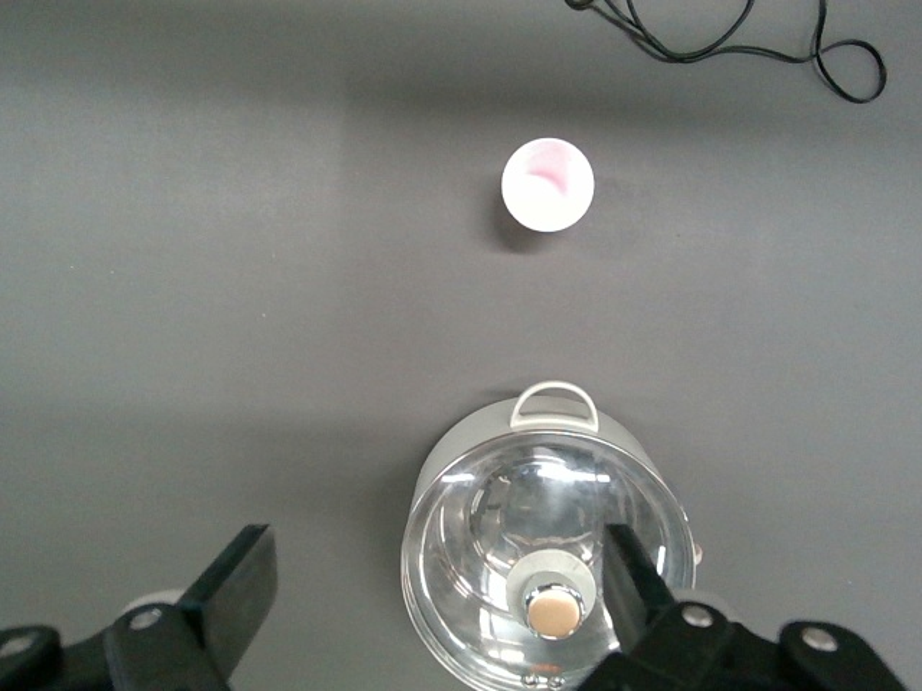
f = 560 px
- How wide does the pink cup at <548, 184> measure? Tell me briefly.
- That'd be about 8.0 cm.
- Estimate how far the grey lidded pot at <555, 562> lies from the pink cup at <548, 184> in the physical scene. Tell me briefly.
- About 33.5 cm apart.
